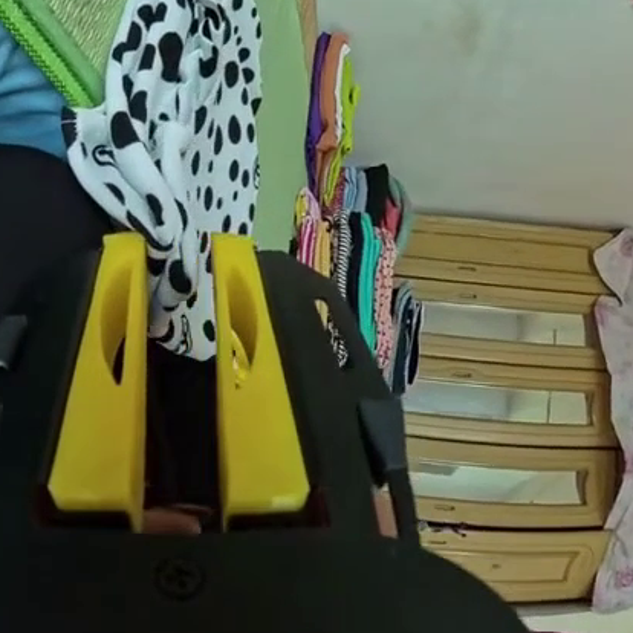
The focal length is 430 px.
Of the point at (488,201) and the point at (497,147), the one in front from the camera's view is the point at (497,147).
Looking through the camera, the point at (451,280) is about 2.94 m away.
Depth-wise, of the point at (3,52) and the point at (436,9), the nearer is the point at (3,52).
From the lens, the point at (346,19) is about 1.60 m away.
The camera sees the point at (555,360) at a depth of 2.80 m.
